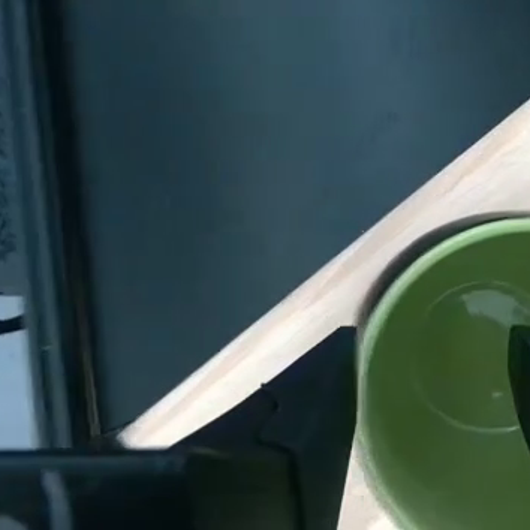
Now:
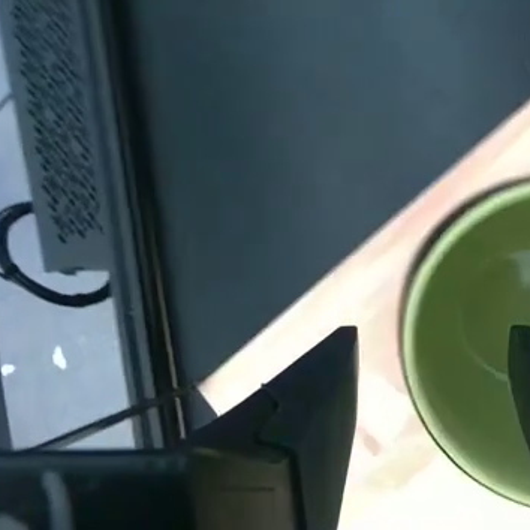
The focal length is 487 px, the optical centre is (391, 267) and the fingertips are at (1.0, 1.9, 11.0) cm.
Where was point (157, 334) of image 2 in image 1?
[76, 375]
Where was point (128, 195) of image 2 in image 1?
[49, 218]
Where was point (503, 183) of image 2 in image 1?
[457, 222]
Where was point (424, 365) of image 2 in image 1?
[374, 408]
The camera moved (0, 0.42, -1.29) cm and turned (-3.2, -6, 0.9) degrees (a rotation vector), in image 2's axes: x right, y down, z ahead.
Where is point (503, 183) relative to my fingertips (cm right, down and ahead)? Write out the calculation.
Same point in image 1: (457, 222)
Lens distortion: small
With the camera's turn undone = (457, 222) rotated by (3.2, 6, -0.9) degrees = (510, 192)
Parallax in y = 192 - 183 = 9 px, too small to triangulate
Depth by eye ≈ 22.2 cm
Right of the camera = (x - centre x) * depth / focal length = (503 - 391) * 22.2 / 487 = 5.1 cm
Down from the camera = (y - centre y) * depth / focal length = (183 - 267) * 22.2 / 487 = -3.8 cm
From the fingertips = (right, down, depth) - fingertips = (5.1, -3.8, 22.2) - (1.0, 1.9, 11.0) = (4.1, -5.7, 11.2) cm
Is that point where the fingertips would close? no
